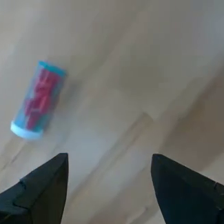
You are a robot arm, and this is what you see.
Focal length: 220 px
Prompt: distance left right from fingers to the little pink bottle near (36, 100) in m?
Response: 0.061 m left

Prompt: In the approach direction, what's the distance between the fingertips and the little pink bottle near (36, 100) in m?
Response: 0.098 m

